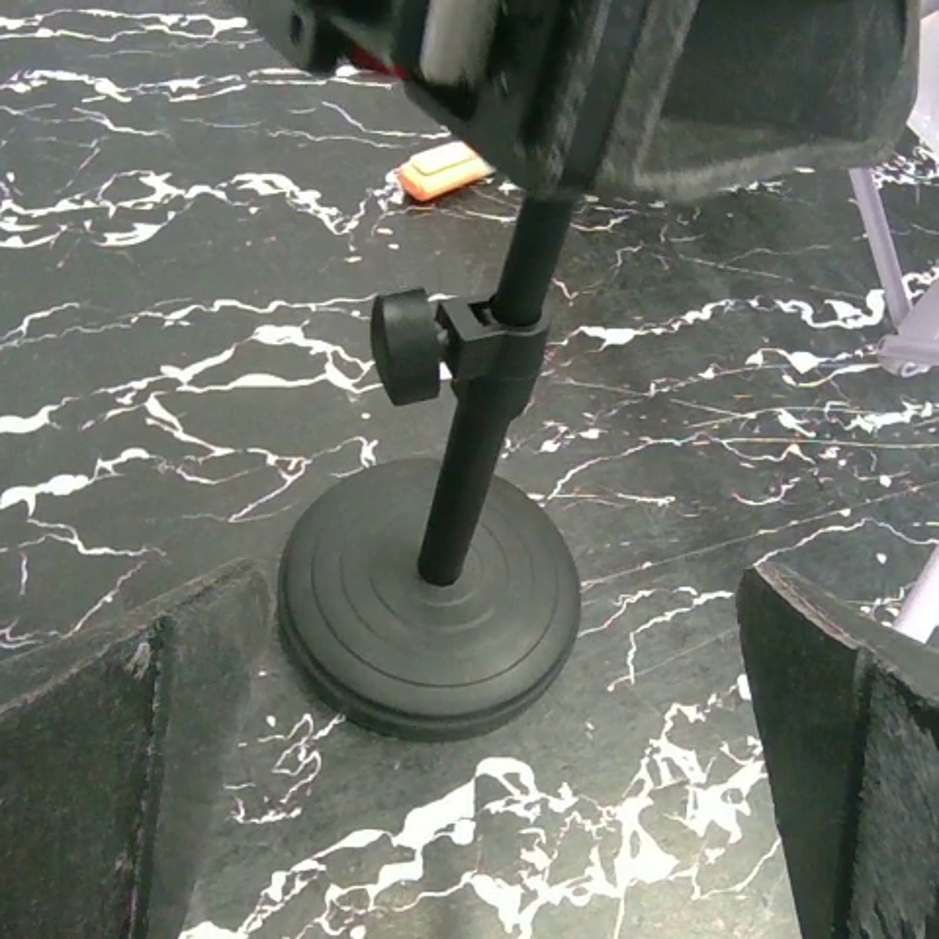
(1) Measure the sideways offset of the black desk stand at pixel x=429, y=617 from the jaws.
1. left by 31 mm 2. right by 31 mm
Solution: 1.
(2) gripper pushed 30 mm where it points... still short of the black desk stand at pixel x=429, y=617?
1. No 2. Yes
Solution: 2.
